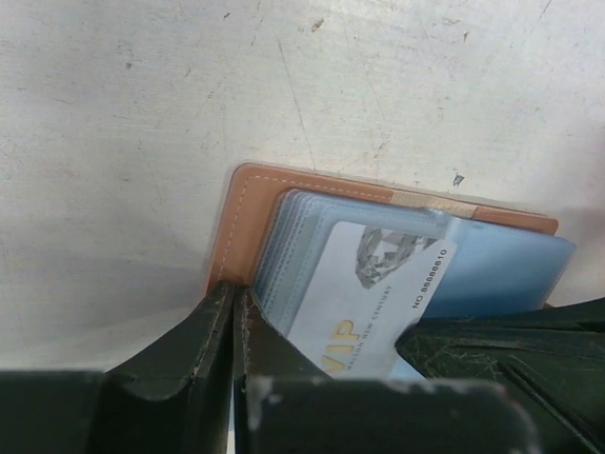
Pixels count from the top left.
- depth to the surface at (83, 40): 10 cm
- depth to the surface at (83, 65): 10 cm
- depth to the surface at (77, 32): 10 cm
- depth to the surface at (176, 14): 11 cm
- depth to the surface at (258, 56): 12 cm
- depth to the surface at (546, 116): 19 cm
